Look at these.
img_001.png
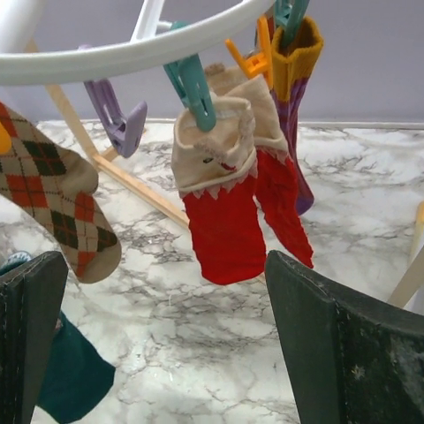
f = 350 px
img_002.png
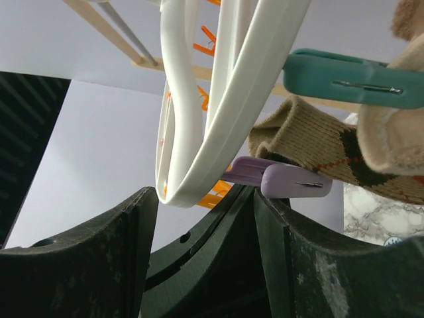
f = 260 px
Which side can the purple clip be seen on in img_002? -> Right
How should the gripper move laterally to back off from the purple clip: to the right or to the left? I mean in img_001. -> Right
